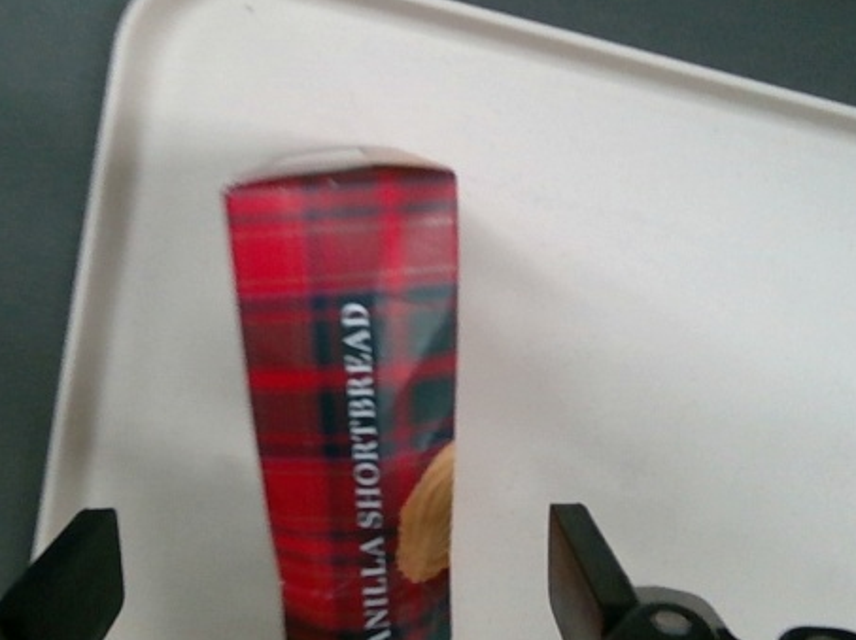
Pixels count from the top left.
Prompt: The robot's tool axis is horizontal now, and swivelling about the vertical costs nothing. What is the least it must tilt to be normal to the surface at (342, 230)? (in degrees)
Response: 79 degrees

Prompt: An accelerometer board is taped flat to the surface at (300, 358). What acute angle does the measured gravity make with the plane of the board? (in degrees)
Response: 77 degrees

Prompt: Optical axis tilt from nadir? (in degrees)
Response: 16 degrees

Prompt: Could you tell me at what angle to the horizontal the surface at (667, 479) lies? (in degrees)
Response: 0 degrees

